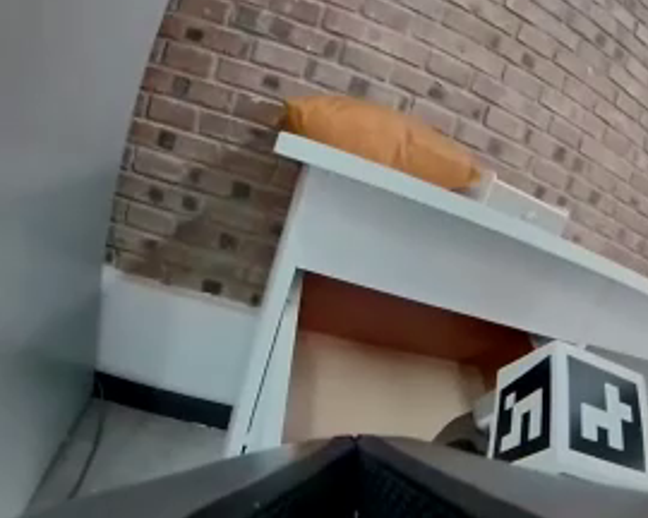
[request] So how far away from us is the drawer at [366, 372] in this picture (centimetres)? Leave out the unit.
[reply] 40.3
[request] Quick one: how much further out is the spot at [505, 140] than the spot at [440, 514] (centimetres)? Leave out the unit.
[reply] 74.0
[request] Please tell me the depth of the spot at [560, 284] as seen from the camera. Answer in centimetres. Leave out the unit.
[reply] 29.4
[request] Which is further off, the spot at [25, 207] or the spot at [49, 468]?
[reply] spot at [49, 468]
[request] Give me the depth of the spot at [219, 51]. Answer in centimetres. Leave out the unit.
[reply] 69.5
[request] For this image, determine the depth of the spot at [181, 113]. Answer in centimetres. Leave out the unit.
[reply] 72.5
